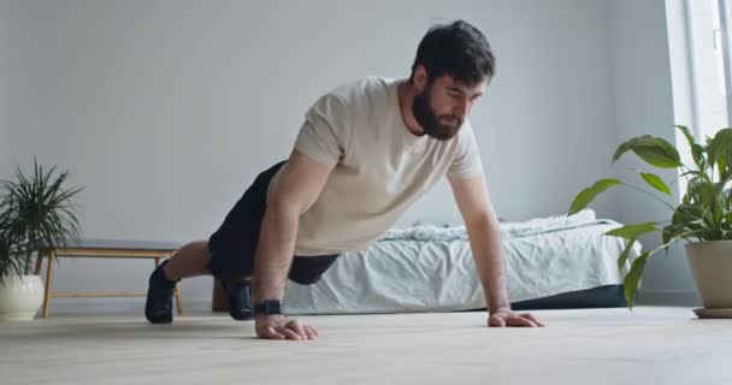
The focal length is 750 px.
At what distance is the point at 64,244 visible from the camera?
3.65 meters

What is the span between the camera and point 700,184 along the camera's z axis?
2248 millimetres

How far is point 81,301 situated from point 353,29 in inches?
95.8

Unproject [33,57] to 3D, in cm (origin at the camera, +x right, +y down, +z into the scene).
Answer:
(-195, -79, 442)

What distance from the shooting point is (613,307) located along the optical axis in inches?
141

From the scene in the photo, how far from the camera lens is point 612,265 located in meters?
3.63

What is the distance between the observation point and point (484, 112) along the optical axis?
17.1 feet

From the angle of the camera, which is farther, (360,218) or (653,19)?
(653,19)

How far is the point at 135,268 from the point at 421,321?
2.50 m

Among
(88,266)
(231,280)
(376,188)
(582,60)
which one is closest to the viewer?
(376,188)

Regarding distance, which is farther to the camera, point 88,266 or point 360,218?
point 88,266

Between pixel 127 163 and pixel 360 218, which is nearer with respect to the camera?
pixel 360 218

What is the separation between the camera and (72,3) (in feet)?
14.9

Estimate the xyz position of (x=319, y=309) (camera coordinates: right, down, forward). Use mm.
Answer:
(-218, 552, 3549)

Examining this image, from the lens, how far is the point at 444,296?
11.6 ft

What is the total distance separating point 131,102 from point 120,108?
0.24 ft

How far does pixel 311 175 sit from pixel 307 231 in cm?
35

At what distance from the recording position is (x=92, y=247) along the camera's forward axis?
3.74 meters

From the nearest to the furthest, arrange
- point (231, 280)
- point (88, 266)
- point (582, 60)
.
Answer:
point (231, 280)
point (88, 266)
point (582, 60)

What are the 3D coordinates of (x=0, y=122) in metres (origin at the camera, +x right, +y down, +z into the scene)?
(-2.08, -0.40, 4.29)

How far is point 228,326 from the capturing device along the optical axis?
222 centimetres

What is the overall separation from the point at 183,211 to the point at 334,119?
3.02 metres

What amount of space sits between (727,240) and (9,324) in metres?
2.49
